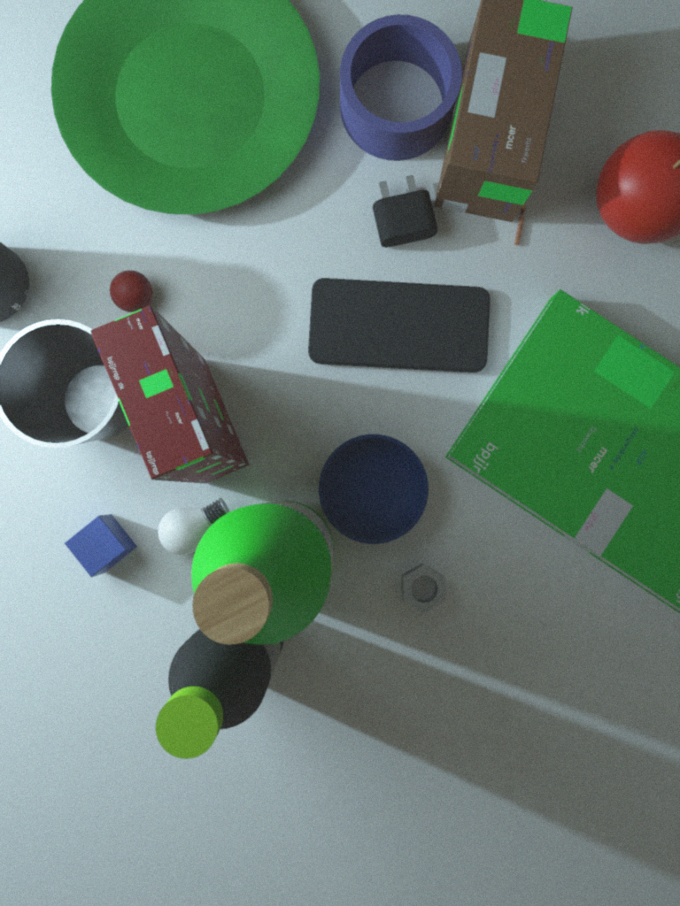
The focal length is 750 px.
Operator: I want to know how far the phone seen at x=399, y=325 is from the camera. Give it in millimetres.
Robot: 596 mm.
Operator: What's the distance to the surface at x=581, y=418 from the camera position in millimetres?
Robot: 574 mm.
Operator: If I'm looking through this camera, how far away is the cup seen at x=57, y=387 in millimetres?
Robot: 584 mm.
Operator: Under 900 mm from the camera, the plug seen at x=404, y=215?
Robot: Yes.
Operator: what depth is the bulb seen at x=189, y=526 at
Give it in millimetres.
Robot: 563 mm.
